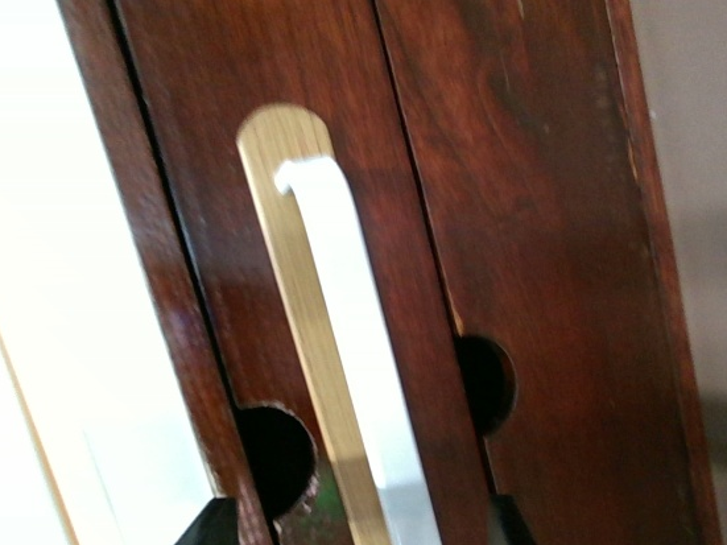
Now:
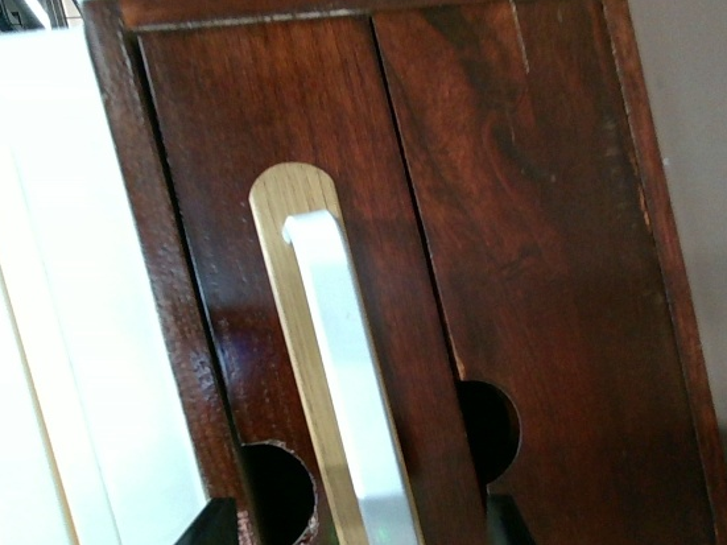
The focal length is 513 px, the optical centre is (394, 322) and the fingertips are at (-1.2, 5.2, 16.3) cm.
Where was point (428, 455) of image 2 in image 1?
[428, 411]
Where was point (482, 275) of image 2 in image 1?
[478, 228]
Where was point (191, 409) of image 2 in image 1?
[185, 372]
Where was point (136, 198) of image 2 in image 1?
[111, 141]
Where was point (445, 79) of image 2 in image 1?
[439, 21]
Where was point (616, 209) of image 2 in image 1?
[607, 162]
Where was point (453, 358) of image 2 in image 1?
[451, 313]
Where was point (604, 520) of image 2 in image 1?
[594, 469]
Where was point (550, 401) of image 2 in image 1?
[545, 355]
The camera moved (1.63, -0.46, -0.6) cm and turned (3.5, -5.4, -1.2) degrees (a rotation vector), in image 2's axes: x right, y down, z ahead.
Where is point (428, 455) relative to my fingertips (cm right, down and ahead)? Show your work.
Same point in image 1: (428, 411)
Lens distortion: small
With the camera's turn undone = (428, 411) rotated by (-3.5, 5.4, 1.2) degrees = (476, 446)
Disparity in x = 476 - 428 = 48 px
Pixels from centre = 476 - 394 = 82 px
Depth = (focal length × move right - pixels from centre × move ahead) / disparity = (513 × 1.63 - 82 × (-0.6)) / 48 = (836.19 - (-49.2)) / 48 = 885.39 / 48 = 18.4 cm
Right of the camera = (x - centre x) × depth / focal length = (428 - 394) × 18.4 / 513 = 1.2 cm
Down from the camera = (y - centre y) × depth / focal length = (455 - 322) × 18.4 / 513 = 4.8 cm
Offset = (right, down, depth) - fingertips = (1.2, 4.8, 18.4) - (-1.2, 5.2, 16.3) = (2.4, -0.4, 2.1) cm
Between the fingers? no
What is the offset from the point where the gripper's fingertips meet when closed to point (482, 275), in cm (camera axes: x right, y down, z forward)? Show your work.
Same point in image 1: (478, 228)
Lens distortion: small
With the camera's turn undone = (478, 228) rotated by (-3.5, 5.4, 1.2) degrees = (529, 261)
Disparity in x = 529 - 482 = 47 px
Pixels from centre = 529 - 394 = 135 px
Depth = (focal length × move right - pixels from centre × move ahead) / disparity = (513 × 1.63 - 135 × (-0.6)) / 47 = (836.19 - (-81)) / 47 = 917.19 / 47 = 19.5 cm
Right of the camera = (x - centre x) × depth / focal length = (482 - 394) × 19.5 / 513 = 3.3 cm
Down from the camera = (y - centre y) × depth / focal length = (275 - 322) × 19.5 / 513 = -1.8 cm
Offset = (right, down, depth) - fingertips = (3.3, -1.8, 19.5) - (-1.2, 5.2, 16.3) = (4.5, -7.0, 3.2) cm
Between the fingers? no
